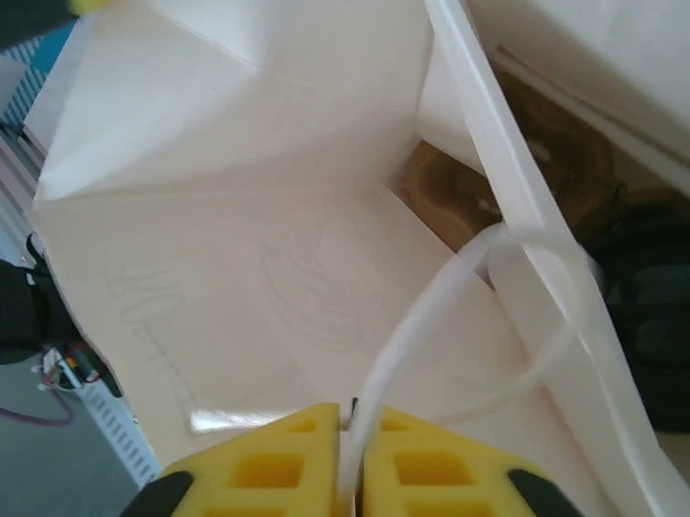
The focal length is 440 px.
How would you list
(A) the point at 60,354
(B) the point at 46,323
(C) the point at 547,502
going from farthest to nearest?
(A) the point at 60,354 > (B) the point at 46,323 > (C) the point at 547,502

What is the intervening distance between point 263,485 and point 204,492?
15 millimetres

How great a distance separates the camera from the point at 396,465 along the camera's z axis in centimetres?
6.8

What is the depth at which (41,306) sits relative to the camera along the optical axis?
0.39 metres

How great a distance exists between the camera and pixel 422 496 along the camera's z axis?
5.7cm

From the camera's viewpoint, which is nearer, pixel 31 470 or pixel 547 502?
pixel 547 502

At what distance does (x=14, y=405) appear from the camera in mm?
507

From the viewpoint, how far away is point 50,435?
19.51 inches

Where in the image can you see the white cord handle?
(435,315)

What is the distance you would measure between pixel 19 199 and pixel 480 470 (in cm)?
64.1

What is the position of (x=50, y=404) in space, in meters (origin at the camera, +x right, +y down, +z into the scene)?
(-0.350, 0.173, 0.508)

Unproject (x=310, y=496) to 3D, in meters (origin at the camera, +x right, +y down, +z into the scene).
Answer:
(-0.005, 0.031, 0.057)

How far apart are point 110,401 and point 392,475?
49.7 centimetres

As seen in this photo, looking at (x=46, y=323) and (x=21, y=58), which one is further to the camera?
(x=21, y=58)

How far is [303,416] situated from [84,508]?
0.54 meters

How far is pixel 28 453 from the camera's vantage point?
18.97 inches

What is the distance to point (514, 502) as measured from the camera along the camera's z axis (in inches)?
2.17

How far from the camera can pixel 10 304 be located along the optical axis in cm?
36.3
